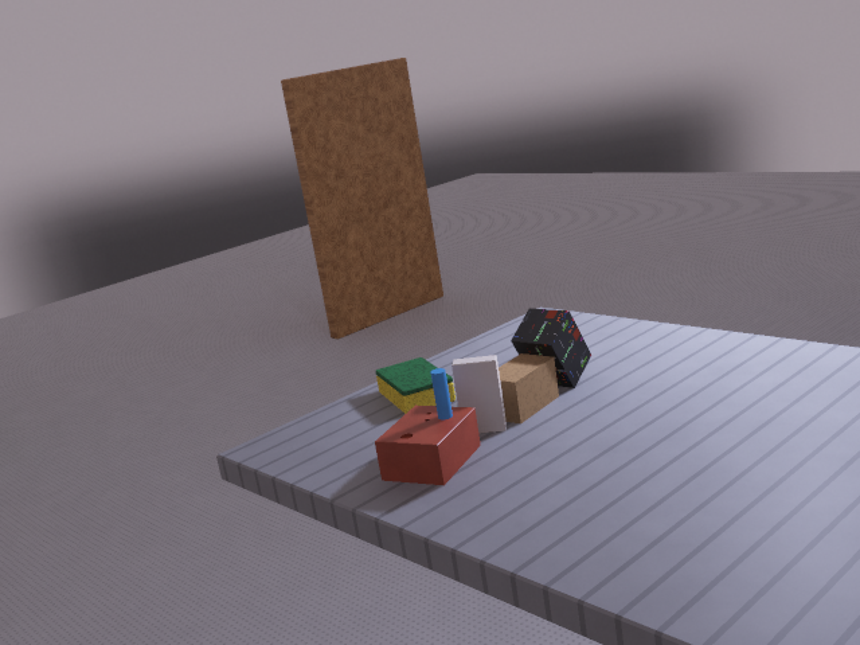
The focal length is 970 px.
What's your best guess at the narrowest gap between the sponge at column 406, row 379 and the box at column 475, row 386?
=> 7.4 centimetres
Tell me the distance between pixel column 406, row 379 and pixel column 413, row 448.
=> 20.0 centimetres
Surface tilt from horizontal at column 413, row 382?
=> 2°
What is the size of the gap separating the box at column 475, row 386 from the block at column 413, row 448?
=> 1.9 centimetres
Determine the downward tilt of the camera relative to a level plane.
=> 17°
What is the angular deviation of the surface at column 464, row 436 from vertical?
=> 0°
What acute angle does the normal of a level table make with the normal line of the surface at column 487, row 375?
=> 90°
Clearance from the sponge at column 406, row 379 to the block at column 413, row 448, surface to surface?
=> 7.5 centimetres
